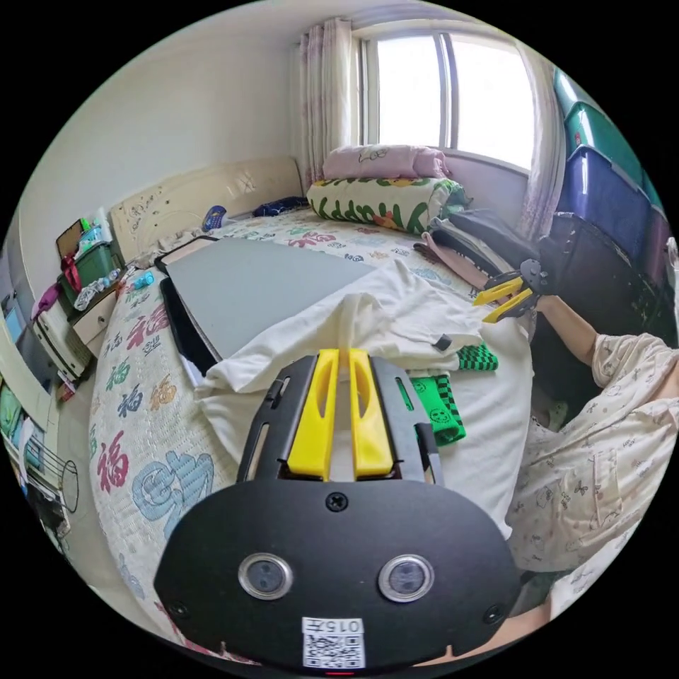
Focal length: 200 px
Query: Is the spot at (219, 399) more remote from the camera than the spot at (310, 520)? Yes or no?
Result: yes
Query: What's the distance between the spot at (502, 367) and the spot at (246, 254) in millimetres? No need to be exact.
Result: 1049mm
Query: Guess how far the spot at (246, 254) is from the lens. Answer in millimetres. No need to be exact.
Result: 829mm
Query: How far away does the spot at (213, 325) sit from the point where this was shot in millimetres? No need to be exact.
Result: 444mm
